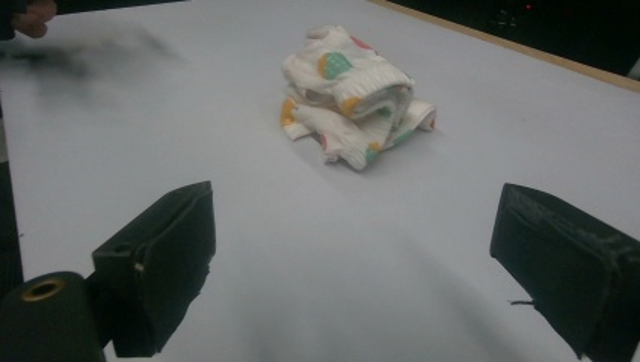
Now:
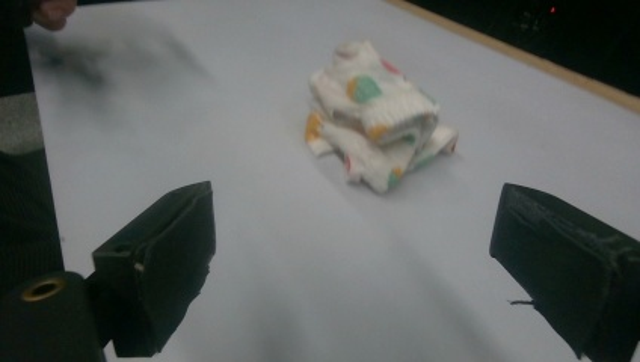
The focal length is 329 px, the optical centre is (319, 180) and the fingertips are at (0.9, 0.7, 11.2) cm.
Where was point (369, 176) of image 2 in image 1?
[346, 152]
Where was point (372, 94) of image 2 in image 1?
[342, 68]
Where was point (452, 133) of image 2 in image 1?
[429, 108]
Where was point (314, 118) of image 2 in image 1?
[289, 103]
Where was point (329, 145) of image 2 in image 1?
[306, 128]
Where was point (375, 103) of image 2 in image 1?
[345, 76]
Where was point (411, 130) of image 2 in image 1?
[385, 102]
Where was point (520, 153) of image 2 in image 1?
[501, 128]
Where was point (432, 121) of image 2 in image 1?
[406, 92]
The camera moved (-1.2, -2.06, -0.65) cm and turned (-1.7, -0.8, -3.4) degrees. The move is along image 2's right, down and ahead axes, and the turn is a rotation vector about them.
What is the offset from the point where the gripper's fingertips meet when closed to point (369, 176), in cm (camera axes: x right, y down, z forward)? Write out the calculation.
In image 1: (346, 152)
Lens distortion: small
Corrected for the turn = (346, 152) rotated by (1.7, 0.8, 3.4) degrees = (353, 144)
Disparity in y = 144 - 176 = -32 px
Pixels from centre = 144 - 180 = -36 px
Depth = (focal length * move down - pixels from centre * move ahead) / disparity = (329 * (-2.06) - (-36) * (-0.65)) / (-32) = (-677.74 - 23.4) / (-32) = -701.14 / (-32) = 21.9 cm
Right of the camera = (x - centre x) * depth / focal length = (369 - 319) * 21.9 / 329 = 3.3 cm
Down from the camera = (y - centre y) * depth / focal length = (176 - 180) * 21.9 / 329 = -0.3 cm
From the fingertips = (right, down, depth) - fingertips = (3.3, -0.3, 21.9) - (0.9, 0.7, 11.2) = (2.4, -1.0, 10.7) cm
Would closing now pinch that exact spot? no
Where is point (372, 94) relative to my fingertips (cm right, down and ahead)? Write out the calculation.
In image 1: (342, 68)
Lens distortion: small
Corrected for the turn = (342, 68) rotated by (1.7, 0.8, 3.4) degrees = (354, 59)
Disparity in y = 59 - 94 = -35 px
Pixels from centre = 59 - 180 = -121 px
Depth = (focal length * move down - pixels from centre * move ahead) / disparity = (329 * (-2.06) - (-121) * (-0.65)) / (-35) = (-677.74 - 78.65) / (-35) = -756.39 / (-35) = 21.6 cm
Right of the camera = (x - centre x) * depth / focal length = (372 - 319) * 21.6 / 329 = 3.5 cm
Down from the camera = (y - centre y) * depth / focal length = (94 - 180) * 21.6 / 329 = -5.6 cm
From the fingertips = (right, down, depth) - fingertips = (3.5, -5.6, 21.6) - (0.9, 0.7, 11.2) = (2.6, -6.3, 10.4) cm
Would closing now pinch that exact spot? no
